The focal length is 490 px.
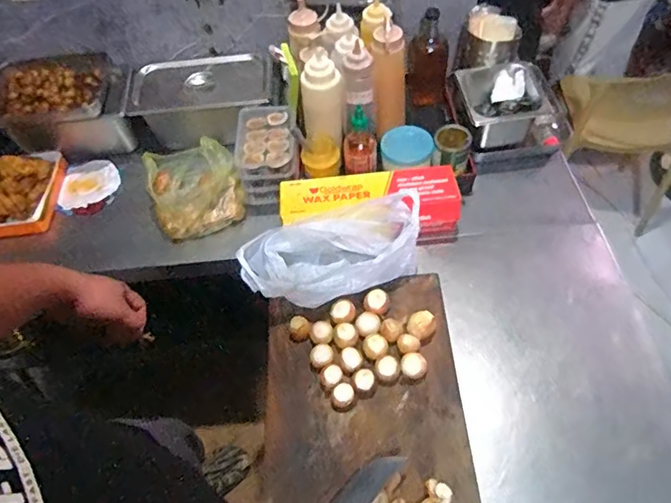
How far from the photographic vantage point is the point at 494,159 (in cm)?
106.3

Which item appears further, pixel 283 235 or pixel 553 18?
pixel 553 18

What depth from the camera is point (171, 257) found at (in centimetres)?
101.6

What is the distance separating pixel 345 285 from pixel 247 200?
329mm

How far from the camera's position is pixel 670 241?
1820mm

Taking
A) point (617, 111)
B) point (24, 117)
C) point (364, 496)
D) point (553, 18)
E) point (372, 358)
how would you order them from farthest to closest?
point (553, 18) → point (617, 111) → point (24, 117) → point (372, 358) → point (364, 496)

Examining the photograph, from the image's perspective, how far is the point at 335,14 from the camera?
98.2 cm

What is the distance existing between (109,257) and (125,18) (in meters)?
0.51

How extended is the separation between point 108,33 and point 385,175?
2.240 ft

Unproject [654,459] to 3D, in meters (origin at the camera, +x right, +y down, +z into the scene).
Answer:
(0.454, 0.296, 0.703)

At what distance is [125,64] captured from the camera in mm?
1120

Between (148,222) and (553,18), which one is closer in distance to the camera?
(148,222)

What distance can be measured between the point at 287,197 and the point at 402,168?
23.7cm

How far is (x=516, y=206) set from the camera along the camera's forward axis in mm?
1015

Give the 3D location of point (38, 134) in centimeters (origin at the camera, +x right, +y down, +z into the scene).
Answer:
(-65.4, -25.7, 109.0)

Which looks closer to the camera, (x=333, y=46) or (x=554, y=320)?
(x=554, y=320)

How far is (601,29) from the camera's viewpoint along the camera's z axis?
164.6 centimetres

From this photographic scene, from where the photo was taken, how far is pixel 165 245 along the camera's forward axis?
1024 mm

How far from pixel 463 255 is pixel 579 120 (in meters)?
0.96

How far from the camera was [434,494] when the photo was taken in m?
0.67

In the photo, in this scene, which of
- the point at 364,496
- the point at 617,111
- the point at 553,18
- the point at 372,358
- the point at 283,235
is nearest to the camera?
the point at 364,496

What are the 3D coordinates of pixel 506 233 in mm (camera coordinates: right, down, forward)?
(339, -35, 980)

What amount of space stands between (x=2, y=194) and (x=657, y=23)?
235.3 cm
